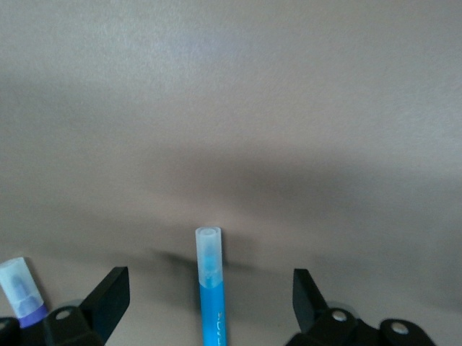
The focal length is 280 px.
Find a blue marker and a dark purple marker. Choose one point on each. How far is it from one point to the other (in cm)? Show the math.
Blue marker: pixel (209, 287), depth ≈ 17.6 cm
Dark purple marker: pixel (19, 292), depth ≈ 17.9 cm
Gap in the image plane ≈ 12.3 cm
Depth gap = 17.9 − 17.6 = 0.3 cm
Distance = √(gap in the image plane² + depth gap²) = √(12.3² + 0.3²) = 12.3 cm
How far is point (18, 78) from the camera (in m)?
0.159
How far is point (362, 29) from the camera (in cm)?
15.0
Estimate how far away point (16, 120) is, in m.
0.164
